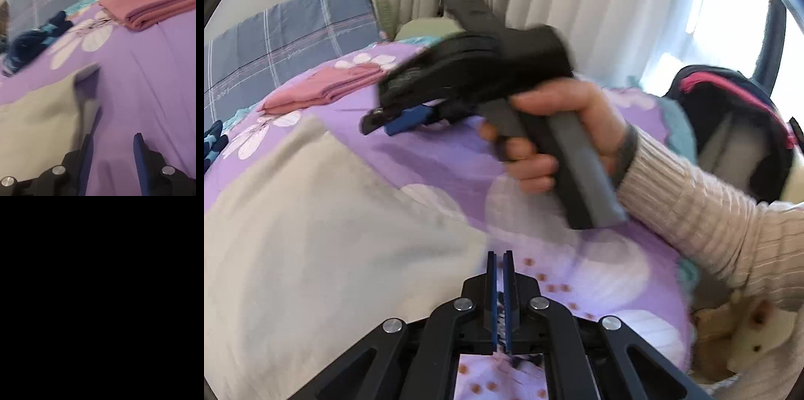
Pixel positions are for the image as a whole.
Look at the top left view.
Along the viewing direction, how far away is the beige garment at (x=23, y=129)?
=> 23.0 cm
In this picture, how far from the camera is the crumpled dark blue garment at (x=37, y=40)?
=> 42.5 cm
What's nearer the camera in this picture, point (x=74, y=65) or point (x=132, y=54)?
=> point (x=132, y=54)
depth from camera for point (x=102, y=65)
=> 21.9 cm
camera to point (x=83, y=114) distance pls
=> 16.9 cm
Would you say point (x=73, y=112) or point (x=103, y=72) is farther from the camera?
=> point (x=103, y=72)
